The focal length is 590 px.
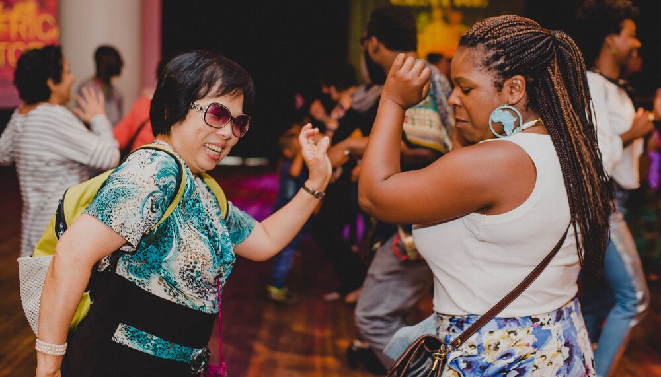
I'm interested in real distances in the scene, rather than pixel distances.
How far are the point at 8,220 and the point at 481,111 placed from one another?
7504 mm

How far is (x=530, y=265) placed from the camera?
144 cm

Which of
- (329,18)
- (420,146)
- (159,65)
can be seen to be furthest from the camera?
(329,18)

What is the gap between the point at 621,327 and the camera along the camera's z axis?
304cm

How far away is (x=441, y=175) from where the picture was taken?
1352mm

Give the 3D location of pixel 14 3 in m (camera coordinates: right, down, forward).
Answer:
(-4.99, -2.92, 9.36)

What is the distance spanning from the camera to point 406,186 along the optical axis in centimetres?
138

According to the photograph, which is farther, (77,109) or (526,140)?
(77,109)

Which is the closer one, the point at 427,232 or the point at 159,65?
the point at 427,232

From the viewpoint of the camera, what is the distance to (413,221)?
1421mm

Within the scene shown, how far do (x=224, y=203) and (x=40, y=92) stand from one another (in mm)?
1841

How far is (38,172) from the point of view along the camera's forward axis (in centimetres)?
301

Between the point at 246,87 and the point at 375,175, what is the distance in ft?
1.74

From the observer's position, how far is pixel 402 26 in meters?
3.07

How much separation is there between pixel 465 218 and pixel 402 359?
0.41 meters

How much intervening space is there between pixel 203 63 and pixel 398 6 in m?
1.83

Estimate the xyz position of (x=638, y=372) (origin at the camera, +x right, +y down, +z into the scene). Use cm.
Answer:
(190, 114, 367)

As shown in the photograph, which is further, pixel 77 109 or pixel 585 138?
pixel 77 109

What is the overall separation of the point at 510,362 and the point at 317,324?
3160mm

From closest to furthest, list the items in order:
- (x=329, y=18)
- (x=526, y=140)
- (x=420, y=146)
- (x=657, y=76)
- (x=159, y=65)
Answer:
1. (x=526, y=140)
2. (x=420, y=146)
3. (x=159, y=65)
4. (x=657, y=76)
5. (x=329, y=18)

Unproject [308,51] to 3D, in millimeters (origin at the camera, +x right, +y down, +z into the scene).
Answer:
(-524, -3235, 14023)

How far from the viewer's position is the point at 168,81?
5.26ft

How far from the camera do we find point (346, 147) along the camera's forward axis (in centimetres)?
297
